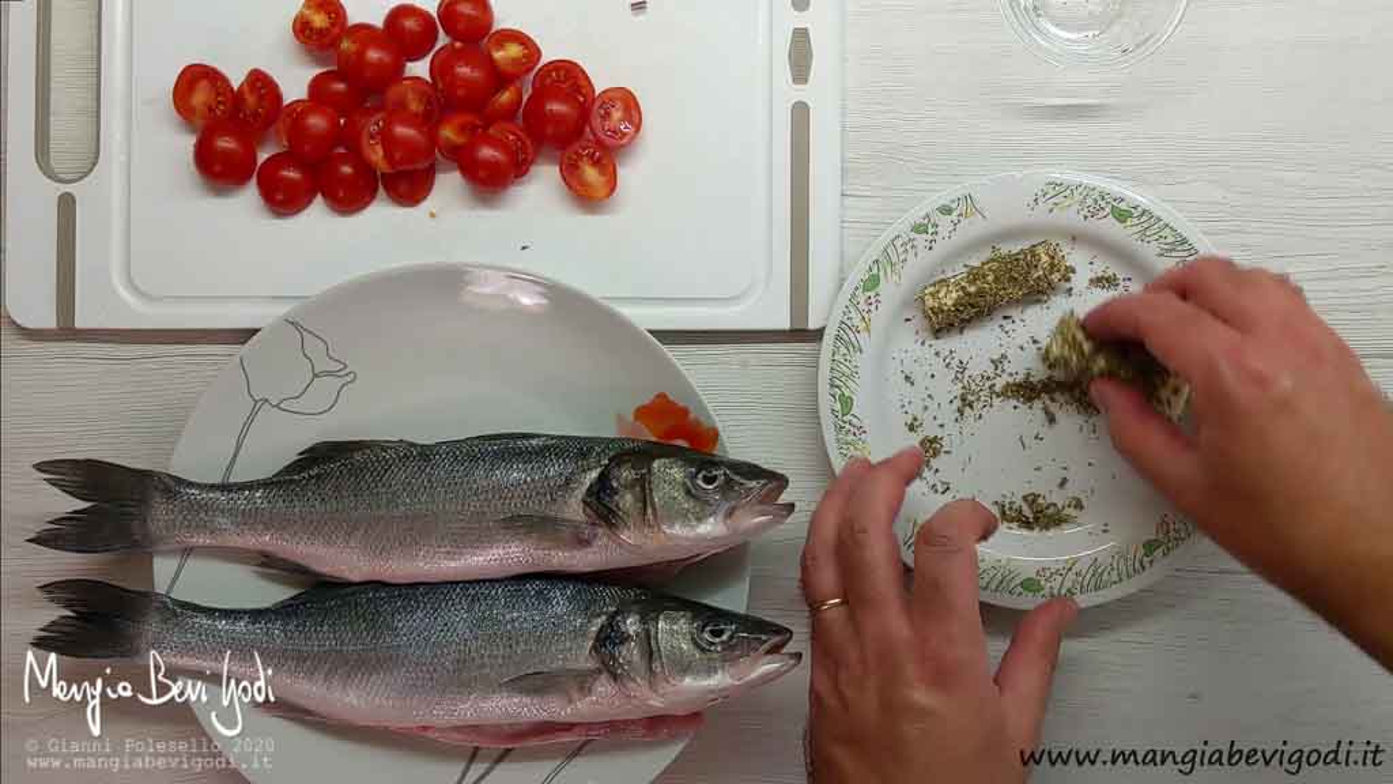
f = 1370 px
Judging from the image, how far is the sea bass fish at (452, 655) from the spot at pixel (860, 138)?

12.3 in

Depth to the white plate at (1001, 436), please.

25.4 in

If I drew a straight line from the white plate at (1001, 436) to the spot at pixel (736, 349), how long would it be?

5.2 in

